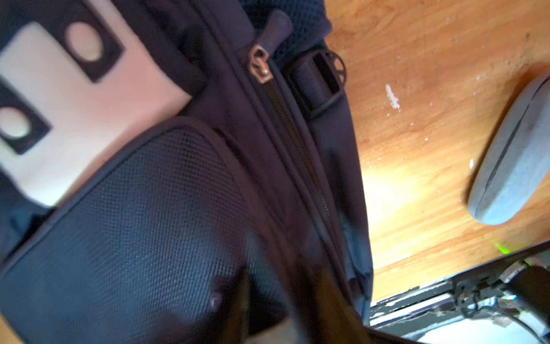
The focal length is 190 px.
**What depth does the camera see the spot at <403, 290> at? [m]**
From the lens, the spot at <403, 290> is about 0.318 m away.

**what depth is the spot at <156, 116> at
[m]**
Looking through the camera, the spot at <156, 116> is about 0.091 m away.

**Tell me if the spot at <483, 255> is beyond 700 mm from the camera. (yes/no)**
no

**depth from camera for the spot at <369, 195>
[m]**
From the viewpoint of this photo, the spot at <369, 195> is 0.244 m away.

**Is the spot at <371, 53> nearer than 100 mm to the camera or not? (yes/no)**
no

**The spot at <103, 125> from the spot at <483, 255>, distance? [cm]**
The spot at <103, 125> and the spot at <483, 255> sit about 48.0 cm from each other.

